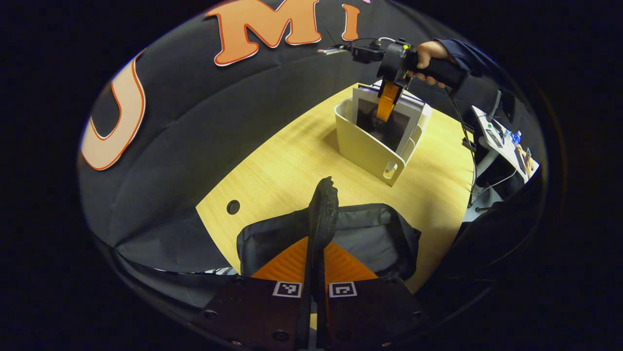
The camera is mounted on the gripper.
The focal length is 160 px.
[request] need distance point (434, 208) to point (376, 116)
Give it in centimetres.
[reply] Approximately 36.9 centimetres
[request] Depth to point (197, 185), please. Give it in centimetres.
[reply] Approximately 44.8 centimetres
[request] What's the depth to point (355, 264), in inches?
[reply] Approximately 3.5 inches
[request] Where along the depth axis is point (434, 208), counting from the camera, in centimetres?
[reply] Approximately 37.0 centimetres
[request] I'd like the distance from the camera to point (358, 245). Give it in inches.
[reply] Approximately 13.7 inches
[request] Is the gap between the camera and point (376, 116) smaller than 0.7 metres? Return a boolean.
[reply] True
